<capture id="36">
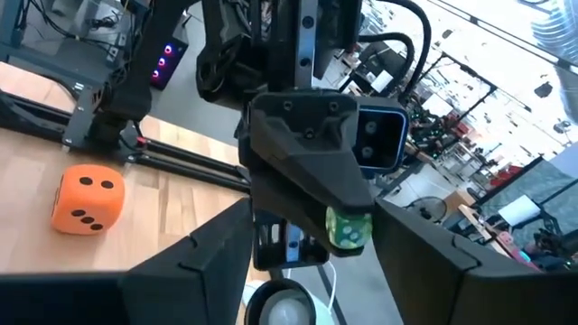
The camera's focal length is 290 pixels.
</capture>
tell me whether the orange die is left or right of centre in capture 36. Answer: left
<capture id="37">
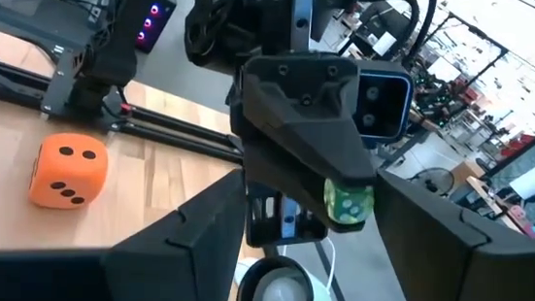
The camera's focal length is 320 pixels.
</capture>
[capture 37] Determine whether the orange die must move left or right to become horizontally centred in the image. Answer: right
